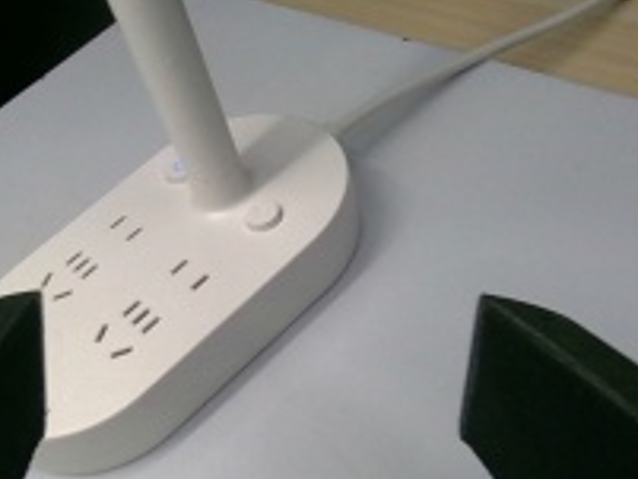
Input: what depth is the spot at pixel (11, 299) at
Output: 9.0 cm
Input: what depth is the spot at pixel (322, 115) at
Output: 35.3 cm
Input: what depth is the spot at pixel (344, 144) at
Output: 33.5 cm
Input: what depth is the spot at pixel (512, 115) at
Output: 32.4 cm
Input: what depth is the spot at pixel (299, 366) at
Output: 25.4 cm
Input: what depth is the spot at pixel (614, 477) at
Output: 7.8 cm
